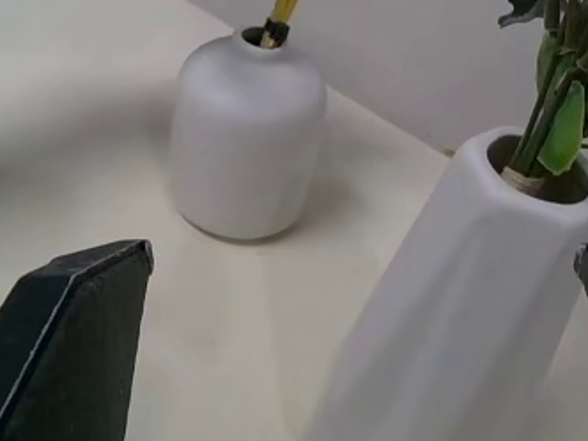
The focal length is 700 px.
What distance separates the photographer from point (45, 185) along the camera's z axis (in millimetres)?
363

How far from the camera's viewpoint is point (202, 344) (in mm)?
310

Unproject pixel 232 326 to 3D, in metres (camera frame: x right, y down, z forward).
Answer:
(-0.027, 0.048, 0.320)

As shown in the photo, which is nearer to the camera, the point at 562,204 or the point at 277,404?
the point at 562,204

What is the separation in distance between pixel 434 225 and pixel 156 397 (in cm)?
14.4

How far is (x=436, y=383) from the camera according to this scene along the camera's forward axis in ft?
0.714

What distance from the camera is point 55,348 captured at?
0.068m

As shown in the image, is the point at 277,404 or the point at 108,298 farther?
the point at 277,404

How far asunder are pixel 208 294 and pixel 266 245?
46mm

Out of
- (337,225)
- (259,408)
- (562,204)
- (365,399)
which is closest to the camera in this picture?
(562,204)

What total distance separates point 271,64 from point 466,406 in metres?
0.167

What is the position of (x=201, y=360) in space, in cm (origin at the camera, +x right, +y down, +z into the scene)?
(-3.9, 6.0, 30.4)

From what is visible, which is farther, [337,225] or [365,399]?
[337,225]

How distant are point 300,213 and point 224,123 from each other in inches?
3.01

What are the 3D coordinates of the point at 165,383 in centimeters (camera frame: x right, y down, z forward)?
(-5.3, 6.7, 29.2)

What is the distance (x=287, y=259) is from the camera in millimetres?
358

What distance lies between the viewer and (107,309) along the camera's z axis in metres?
0.084

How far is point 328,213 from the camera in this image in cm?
38.9

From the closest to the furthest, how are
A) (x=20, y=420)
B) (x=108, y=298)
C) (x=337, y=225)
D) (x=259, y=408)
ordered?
1. (x=20, y=420)
2. (x=108, y=298)
3. (x=259, y=408)
4. (x=337, y=225)

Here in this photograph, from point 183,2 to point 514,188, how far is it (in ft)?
1.300

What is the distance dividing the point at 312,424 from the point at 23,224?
172 millimetres

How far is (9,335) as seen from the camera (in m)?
0.068

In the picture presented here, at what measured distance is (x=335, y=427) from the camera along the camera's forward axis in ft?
0.842
